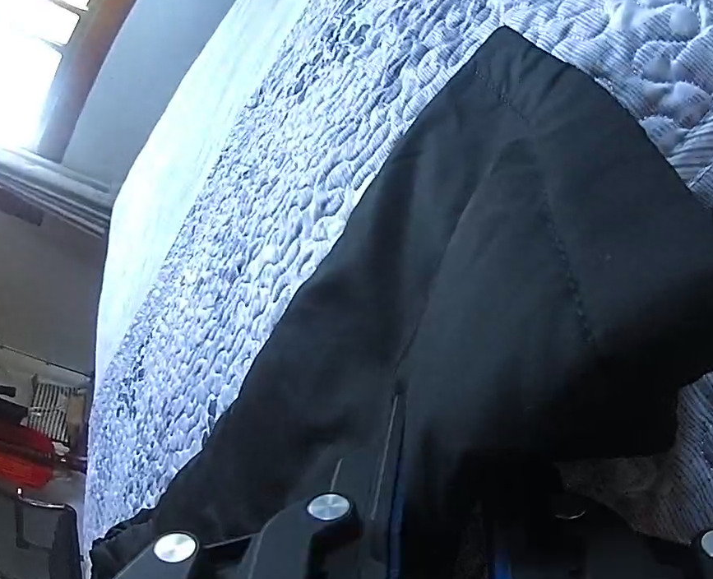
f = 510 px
(1) Estimate depth: the point at (370,39).
[A] 41.0 cm
[B] 70.7 cm
Solution: A
(2) For the log: distance between the point at (579,564) and the point at (76,266)?
[A] 291.7 cm
[B] 159.1 cm
Solution: A
(3) Distance of the point at (322,3) from the lens?
[A] 60.4 cm
[B] 36.2 cm
Solution: A
(4) Tell me the distance from the viewpoint to the point at (393,98).
[A] 15.5 cm
[B] 10.7 cm
[C] 22.6 cm
[D] 32.9 cm
Solution: D
